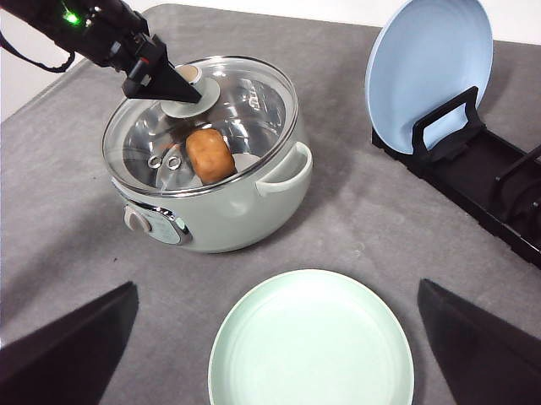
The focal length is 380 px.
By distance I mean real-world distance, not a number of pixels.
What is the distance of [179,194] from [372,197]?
0.844ft

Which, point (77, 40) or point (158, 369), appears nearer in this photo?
point (77, 40)

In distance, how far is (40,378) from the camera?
0.240ft

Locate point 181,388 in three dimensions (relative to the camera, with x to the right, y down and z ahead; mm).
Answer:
(-102, 199, 407)

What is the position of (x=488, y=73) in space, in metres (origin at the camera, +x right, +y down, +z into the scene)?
(0.281, -0.171, 0.514)

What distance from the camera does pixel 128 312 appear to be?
0.346ft

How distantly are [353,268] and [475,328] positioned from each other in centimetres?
37.1

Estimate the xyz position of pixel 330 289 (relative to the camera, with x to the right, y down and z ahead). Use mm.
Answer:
(59, 99, 428)

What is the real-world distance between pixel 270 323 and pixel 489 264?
25.3cm

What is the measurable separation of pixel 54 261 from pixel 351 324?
0.418 metres

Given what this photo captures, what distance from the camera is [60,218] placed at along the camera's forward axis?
59.4cm

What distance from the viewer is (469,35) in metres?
0.493

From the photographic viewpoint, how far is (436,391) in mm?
362

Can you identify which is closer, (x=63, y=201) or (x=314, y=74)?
(x=63, y=201)

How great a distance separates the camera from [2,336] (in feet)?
1.590

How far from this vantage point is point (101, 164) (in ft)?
2.142

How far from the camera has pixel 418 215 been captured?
482mm

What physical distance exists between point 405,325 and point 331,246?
124 millimetres

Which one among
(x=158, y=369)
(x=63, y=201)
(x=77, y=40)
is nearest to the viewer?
(x=77, y=40)

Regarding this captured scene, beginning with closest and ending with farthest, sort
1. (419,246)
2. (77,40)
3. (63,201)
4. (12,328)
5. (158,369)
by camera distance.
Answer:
(77,40) < (158,369) < (419,246) < (12,328) < (63,201)

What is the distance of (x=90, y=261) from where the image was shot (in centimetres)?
53.2

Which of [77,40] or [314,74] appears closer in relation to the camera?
[77,40]

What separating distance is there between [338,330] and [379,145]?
27.8 cm
